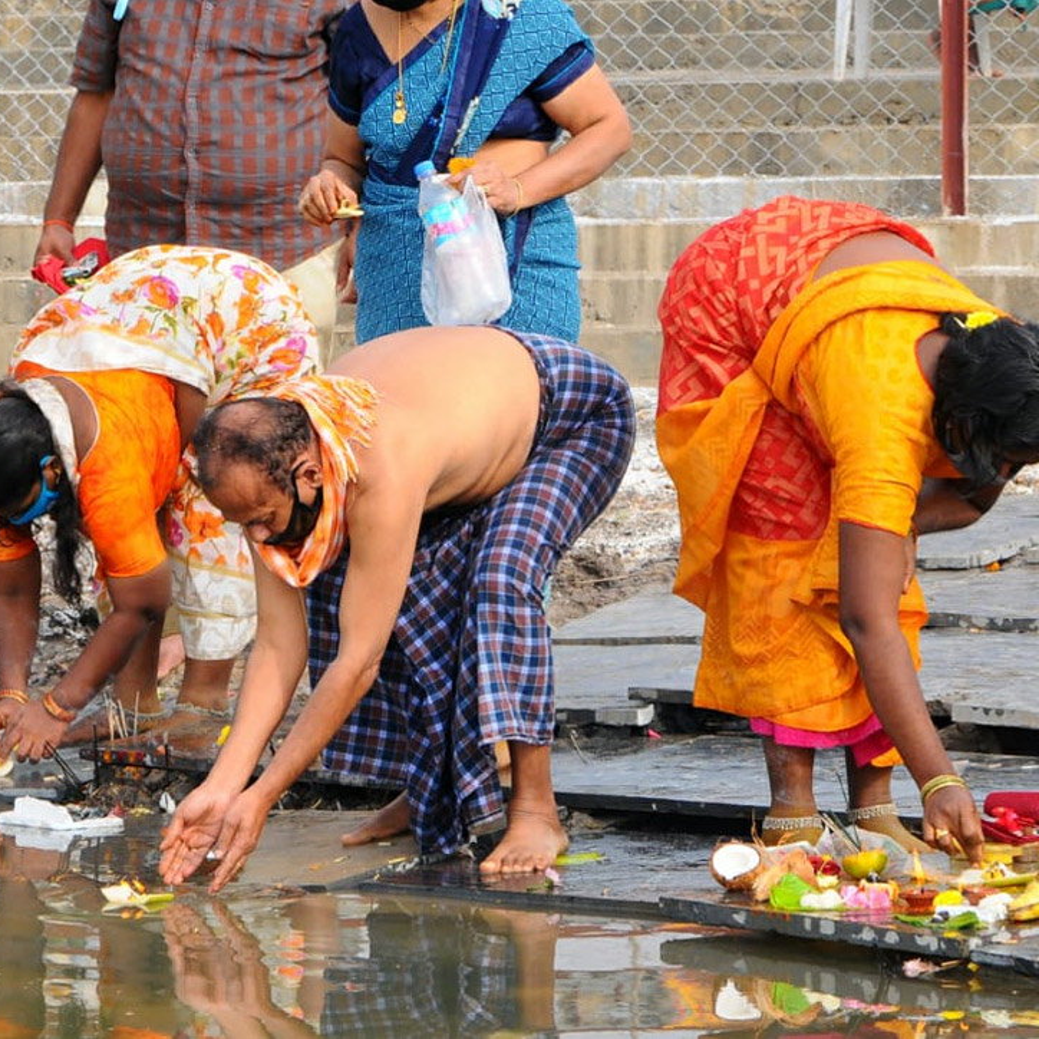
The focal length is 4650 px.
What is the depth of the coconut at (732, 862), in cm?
737.1
